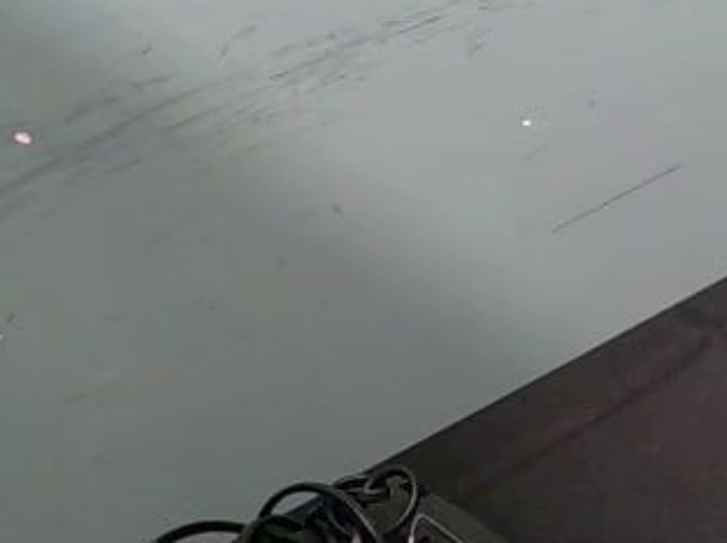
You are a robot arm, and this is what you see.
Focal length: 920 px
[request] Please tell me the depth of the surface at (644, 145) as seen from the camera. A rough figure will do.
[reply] Depth: 70 centimetres.
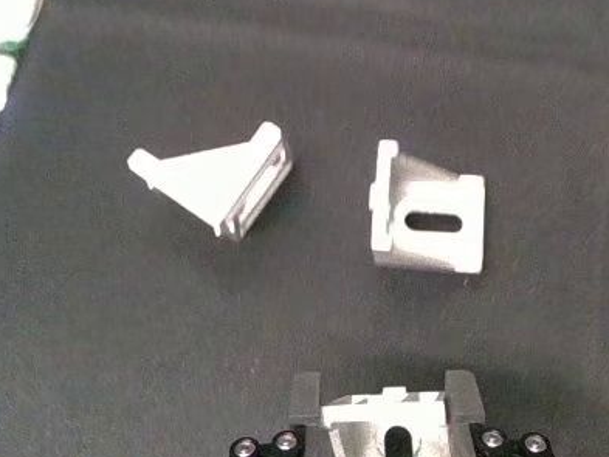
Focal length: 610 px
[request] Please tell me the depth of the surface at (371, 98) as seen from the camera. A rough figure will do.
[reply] Depth: 24 centimetres.
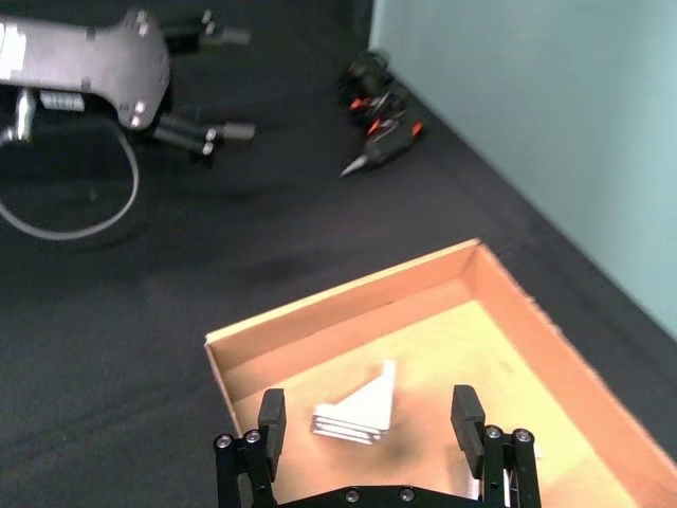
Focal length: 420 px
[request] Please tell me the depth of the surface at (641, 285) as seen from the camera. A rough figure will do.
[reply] Depth: 60 centimetres.
